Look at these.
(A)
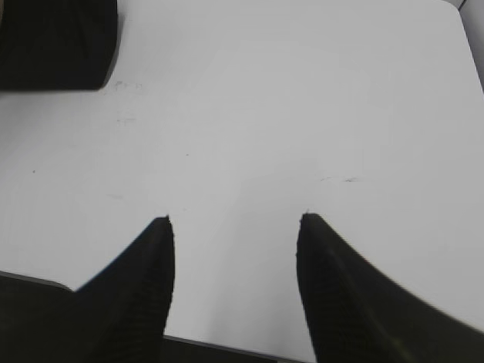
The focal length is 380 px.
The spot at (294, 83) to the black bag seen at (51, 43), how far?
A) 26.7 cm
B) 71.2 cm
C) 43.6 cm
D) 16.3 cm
A) 26.7 cm
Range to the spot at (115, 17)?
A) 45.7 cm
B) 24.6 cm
A) 45.7 cm
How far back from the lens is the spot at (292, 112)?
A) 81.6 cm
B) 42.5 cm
B) 42.5 cm
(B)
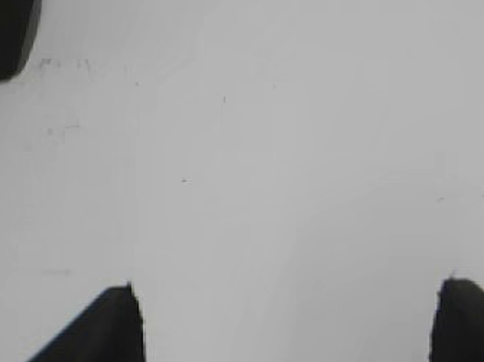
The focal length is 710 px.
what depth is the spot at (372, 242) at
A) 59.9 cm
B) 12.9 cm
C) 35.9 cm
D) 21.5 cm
C) 35.9 cm
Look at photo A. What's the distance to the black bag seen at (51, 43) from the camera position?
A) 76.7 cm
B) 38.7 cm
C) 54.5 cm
B) 38.7 cm
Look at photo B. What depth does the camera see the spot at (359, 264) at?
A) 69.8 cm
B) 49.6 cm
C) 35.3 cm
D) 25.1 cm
C) 35.3 cm
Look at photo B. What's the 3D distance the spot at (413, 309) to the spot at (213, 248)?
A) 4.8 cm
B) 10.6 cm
B) 10.6 cm
